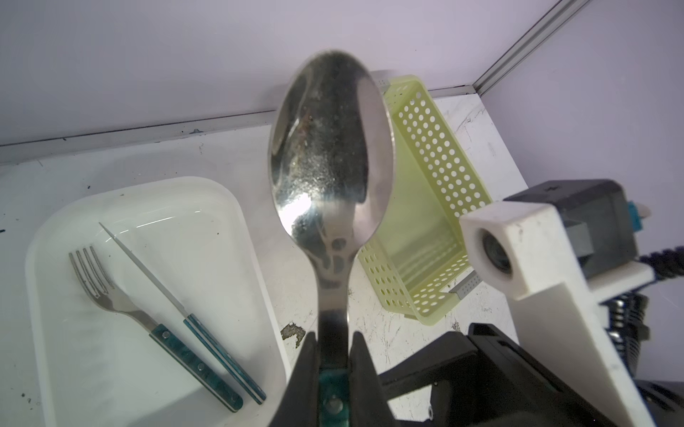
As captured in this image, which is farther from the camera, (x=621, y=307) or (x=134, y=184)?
(x=134, y=184)

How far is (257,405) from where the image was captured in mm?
258

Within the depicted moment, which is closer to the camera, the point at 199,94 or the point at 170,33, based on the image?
the point at 170,33

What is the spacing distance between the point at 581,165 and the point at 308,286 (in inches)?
23.70

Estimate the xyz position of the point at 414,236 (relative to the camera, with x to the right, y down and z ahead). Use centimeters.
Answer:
(12.9, 4.0, 39.5)

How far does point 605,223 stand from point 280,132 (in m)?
0.12

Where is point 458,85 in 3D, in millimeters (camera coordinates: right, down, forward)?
(303, -287, 595)

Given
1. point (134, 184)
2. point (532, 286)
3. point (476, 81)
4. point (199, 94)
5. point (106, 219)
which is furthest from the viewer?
point (476, 81)

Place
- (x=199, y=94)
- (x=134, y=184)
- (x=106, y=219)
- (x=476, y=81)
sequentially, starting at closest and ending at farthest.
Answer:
(x=106, y=219) < (x=134, y=184) < (x=199, y=94) < (x=476, y=81)

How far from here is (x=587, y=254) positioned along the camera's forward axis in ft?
0.28

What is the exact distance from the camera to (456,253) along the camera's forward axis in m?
0.41

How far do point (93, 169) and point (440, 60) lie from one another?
1.862 ft

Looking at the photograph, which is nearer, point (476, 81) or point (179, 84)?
point (179, 84)

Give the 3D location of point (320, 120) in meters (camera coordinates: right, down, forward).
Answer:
(-0.005, -0.029, 0.085)

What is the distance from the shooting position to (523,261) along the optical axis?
8.4 centimetres

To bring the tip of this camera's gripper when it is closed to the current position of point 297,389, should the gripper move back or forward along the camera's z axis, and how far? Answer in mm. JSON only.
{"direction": "back", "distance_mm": 27}

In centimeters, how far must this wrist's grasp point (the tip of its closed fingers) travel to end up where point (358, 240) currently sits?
4.1

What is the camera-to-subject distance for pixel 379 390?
0.216 feet

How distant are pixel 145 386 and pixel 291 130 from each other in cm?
29.5

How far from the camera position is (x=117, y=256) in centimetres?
25.4

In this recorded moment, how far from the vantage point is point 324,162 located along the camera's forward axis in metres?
0.09

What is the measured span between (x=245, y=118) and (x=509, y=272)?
1.231 ft

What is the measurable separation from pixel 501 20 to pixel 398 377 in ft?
1.88

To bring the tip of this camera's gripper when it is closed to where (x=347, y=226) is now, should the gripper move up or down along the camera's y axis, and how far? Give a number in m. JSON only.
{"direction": "up", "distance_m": 0.045}

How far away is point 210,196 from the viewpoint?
0.869 feet

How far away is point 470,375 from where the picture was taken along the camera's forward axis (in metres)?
0.13

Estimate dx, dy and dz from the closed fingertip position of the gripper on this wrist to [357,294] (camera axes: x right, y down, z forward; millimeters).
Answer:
(30, 60, 242)
